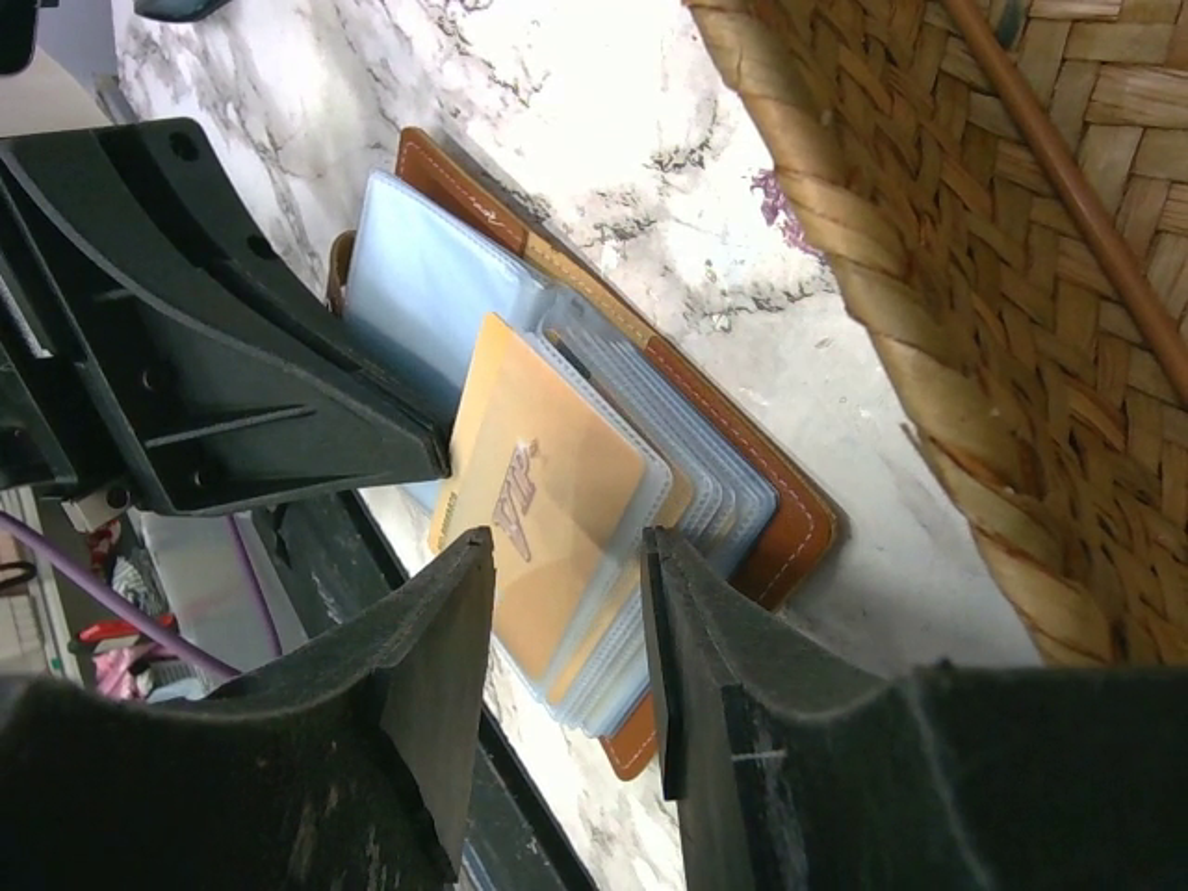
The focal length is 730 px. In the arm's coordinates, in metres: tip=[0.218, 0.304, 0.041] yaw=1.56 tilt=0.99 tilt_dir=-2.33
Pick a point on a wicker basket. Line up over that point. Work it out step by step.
Wicker basket: at (1045, 409)
Going straight down, the gripper lands at: (608, 533)
Gap right in the picture ≈ 0.084 m
Gap up in the picture ≈ 0.041 m
Picture right, in the arm's axes = (cos(yaw), sin(yaw)) = (cos(1.56), sin(1.56)) = (0.011, 1.000)
Picture up, in the arm's axes = (-sin(yaw), cos(yaw)) = (-1.000, 0.011)
Move = gap right × picture right + gap up × picture up = 0.084 × (0.011, 1.000) + 0.041 × (-1.000, 0.011) = (-0.040, 0.084) m
Goal = tip + move = (0.218, 0.304) + (-0.040, 0.084) = (0.178, 0.388) m
Length of the move = √((-0.040)² + 0.084²) = 0.093 m
Lined up before the move (within 0.02 m)? 0.093 ≥ 0.02, so no
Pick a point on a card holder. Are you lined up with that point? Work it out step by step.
Card holder: at (799, 537)
Going straight down, the gripper lands at: (608, 533)
Gap right in the picture ≈ 0.037 m
Gap up in the picture ≈ 0.006 m
Picture right, in the arm's axes = (cos(yaw), sin(yaw)) = (cos(1.56), sin(1.56)) = (0.011, 1.000)
Picture up, in the arm's axes = (-sin(yaw), cos(yaw)) = (-1.000, 0.011)
Move = gap right × picture right + gap up × picture up = 0.037 × (0.011, 1.000) + 0.006 × (-1.000, 0.011) = (-0.006, 0.037) m
Goal = tip + move = (0.218, 0.304) + (-0.006, 0.037) = (0.212, 0.341) m
Length of the move = √((-0.006)² + 0.037²) = 0.037 m
Lined up (within 0.02 m)? 0.037 ≥ 0.02, so no
